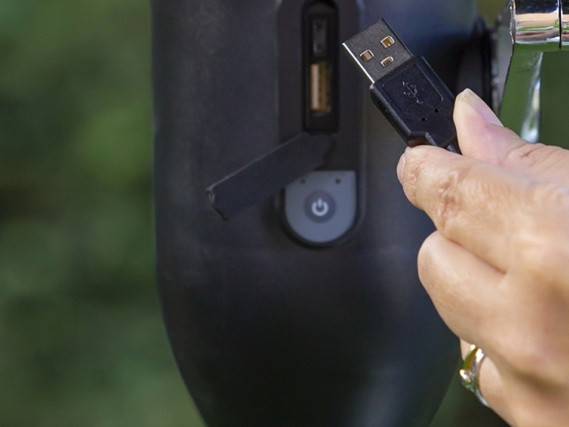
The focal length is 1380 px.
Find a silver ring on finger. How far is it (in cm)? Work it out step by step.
Pixel: (473, 371)
Edge pixels: (471, 345), (483, 406)
Apparent size = sqrt((483 - 471)^2 + (406 - 345)^2) = 62 px
Physical size ≈ 1.5 cm
Distance = focal length * physical size / apparent size = 1380 * 1.5 / 62 = 33.4 cm
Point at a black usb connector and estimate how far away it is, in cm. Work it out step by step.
Pixel: (405, 87)
Edge pixels: (362, 32), (457, 153)
Apparent size = sqrt((457 - 362)^2 + (153 - 32)^2) = 154 px
Physical size ≈ 3.7 cm
Distance = focal length * physical size / apparent size = 1380 * 3.7 / 154 = 33.2 cm
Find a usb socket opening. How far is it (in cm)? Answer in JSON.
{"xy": [320, 63], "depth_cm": 35.8}
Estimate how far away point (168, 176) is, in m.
0.374
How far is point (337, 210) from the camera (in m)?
0.360
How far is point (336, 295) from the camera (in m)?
0.361
